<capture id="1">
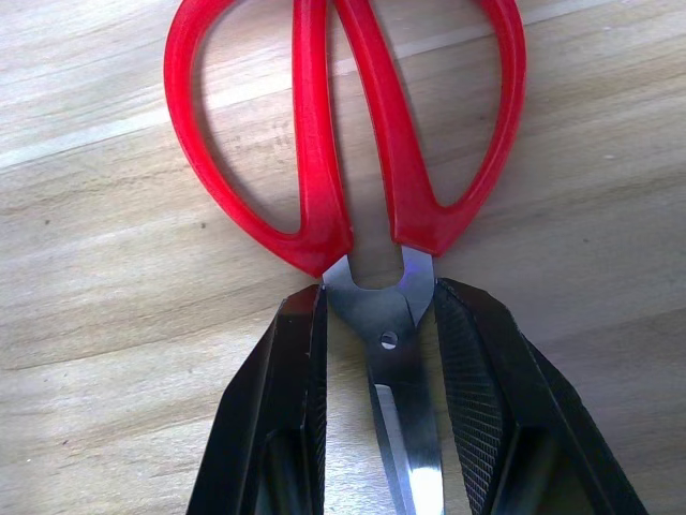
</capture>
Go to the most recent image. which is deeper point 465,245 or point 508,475 point 465,245
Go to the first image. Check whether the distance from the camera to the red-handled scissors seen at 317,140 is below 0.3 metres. yes
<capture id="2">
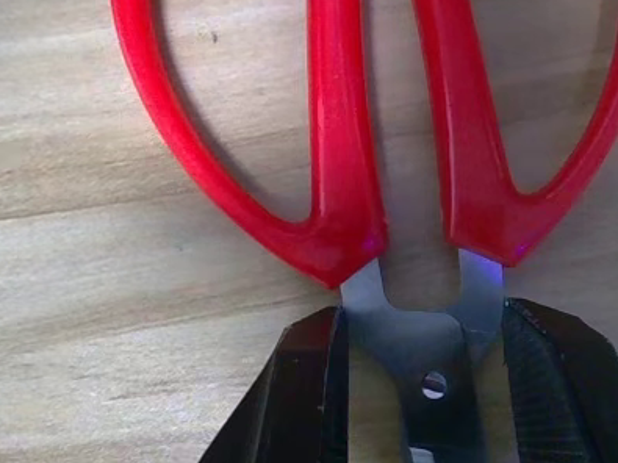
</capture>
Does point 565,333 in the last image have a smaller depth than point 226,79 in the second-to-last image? yes
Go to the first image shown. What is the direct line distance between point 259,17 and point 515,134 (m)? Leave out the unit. 0.074
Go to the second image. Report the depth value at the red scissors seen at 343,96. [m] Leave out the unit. 0.098
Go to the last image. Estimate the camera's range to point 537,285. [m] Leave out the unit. 0.098
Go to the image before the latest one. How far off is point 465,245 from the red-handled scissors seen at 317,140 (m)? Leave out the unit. 0.045
